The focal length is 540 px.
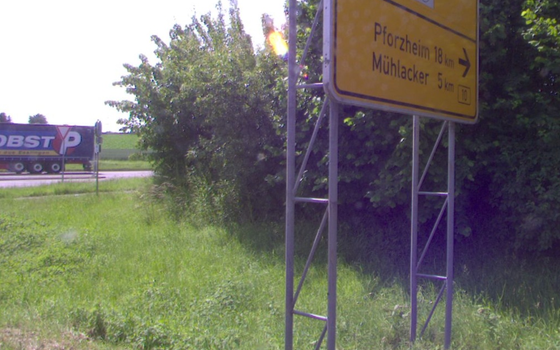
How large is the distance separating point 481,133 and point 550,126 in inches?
44.5

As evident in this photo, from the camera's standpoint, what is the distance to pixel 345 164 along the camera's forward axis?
28.2 ft

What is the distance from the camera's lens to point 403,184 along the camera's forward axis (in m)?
7.33

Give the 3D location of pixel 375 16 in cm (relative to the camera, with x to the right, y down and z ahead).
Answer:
(72, -115, 399)

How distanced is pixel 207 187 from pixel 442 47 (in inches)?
340

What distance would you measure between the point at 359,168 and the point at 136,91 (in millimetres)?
8146

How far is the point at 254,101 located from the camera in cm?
984

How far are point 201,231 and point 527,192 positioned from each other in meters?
6.57

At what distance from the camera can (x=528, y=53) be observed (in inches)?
290

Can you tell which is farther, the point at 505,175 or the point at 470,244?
the point at 470,244

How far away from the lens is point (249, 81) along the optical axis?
9146mm

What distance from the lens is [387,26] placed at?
4.12 meters

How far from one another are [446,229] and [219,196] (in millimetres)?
5351

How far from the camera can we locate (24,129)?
1811 inches

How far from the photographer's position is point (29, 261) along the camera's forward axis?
9540mm

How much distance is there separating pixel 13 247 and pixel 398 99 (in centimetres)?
858

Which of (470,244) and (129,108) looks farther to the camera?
(129,108)

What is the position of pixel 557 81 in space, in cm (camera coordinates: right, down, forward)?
(427, -138, 788)

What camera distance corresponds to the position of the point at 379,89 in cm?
406

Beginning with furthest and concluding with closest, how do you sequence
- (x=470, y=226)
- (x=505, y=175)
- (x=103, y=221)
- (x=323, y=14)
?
(x=103, y=221) → (x=470, y=226) → (x=505, y=175) → (x=323, y=14)

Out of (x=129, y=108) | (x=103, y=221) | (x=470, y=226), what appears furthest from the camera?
(x=129, y=108)

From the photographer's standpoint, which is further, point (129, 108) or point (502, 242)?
point (129, 108)

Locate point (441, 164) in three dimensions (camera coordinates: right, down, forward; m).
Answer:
(2.29, -0.14, 7.49)
